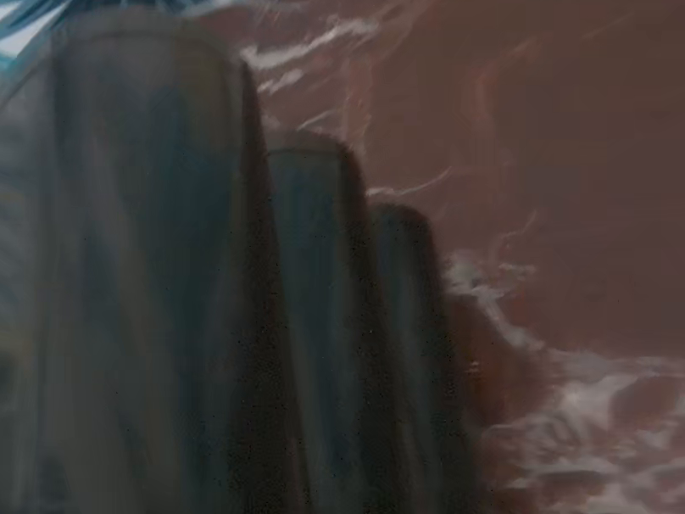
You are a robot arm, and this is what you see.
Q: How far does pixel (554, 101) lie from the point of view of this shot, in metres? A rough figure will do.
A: 0.27
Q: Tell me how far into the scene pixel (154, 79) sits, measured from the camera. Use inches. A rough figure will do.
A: 5
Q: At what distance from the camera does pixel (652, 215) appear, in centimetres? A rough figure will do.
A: 24
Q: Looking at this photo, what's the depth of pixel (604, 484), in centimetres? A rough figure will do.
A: 22
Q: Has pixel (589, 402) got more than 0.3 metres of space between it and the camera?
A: No
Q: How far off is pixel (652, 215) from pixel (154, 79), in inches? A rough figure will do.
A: 7
